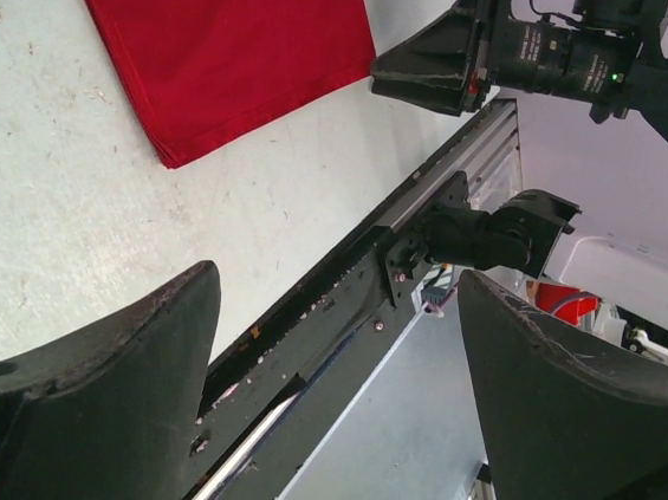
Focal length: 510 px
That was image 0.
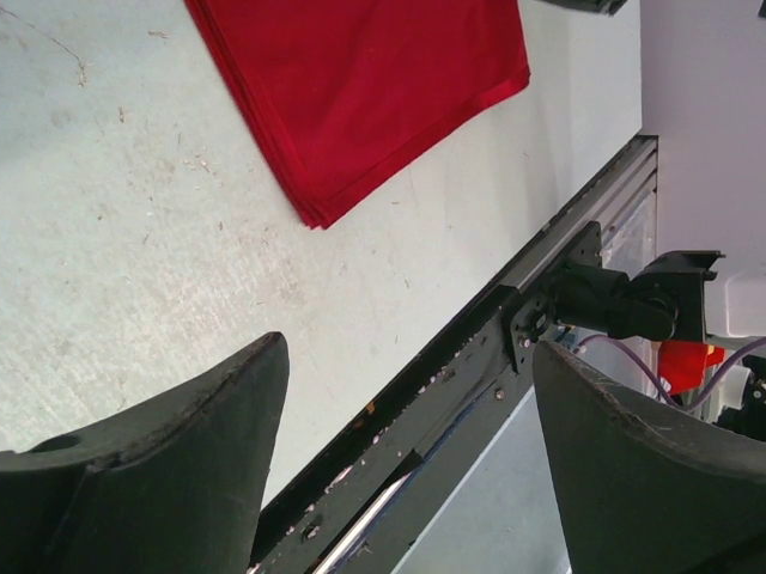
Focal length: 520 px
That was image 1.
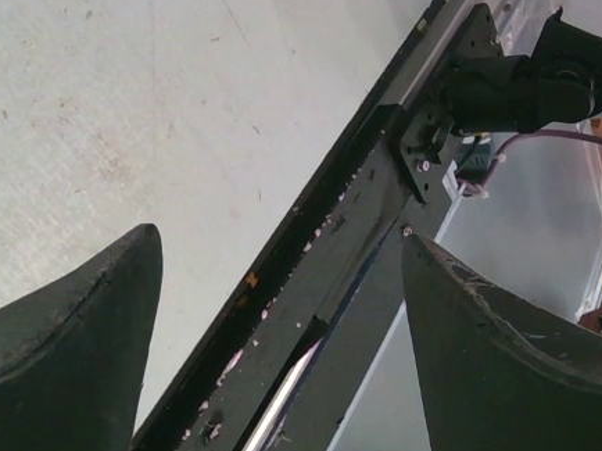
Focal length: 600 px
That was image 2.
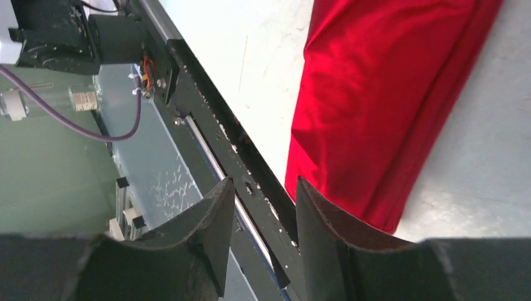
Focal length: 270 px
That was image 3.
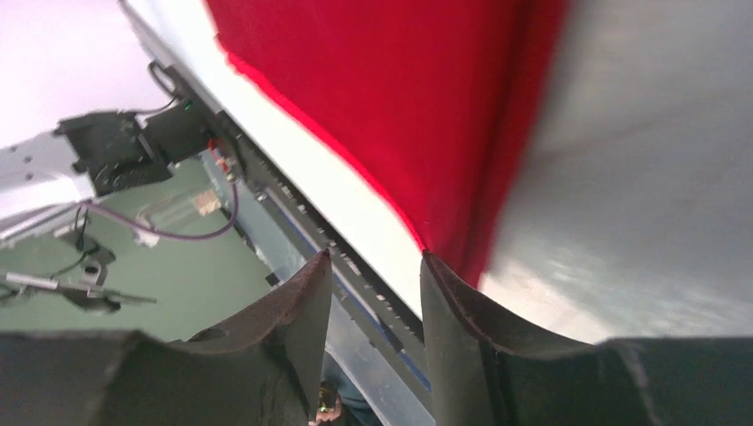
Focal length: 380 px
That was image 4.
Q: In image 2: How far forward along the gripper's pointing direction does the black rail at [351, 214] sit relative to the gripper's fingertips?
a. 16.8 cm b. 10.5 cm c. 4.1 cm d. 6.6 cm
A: a
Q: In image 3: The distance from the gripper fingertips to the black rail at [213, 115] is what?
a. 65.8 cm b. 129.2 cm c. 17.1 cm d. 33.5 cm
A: c
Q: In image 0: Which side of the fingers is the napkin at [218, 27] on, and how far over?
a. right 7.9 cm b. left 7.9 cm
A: b
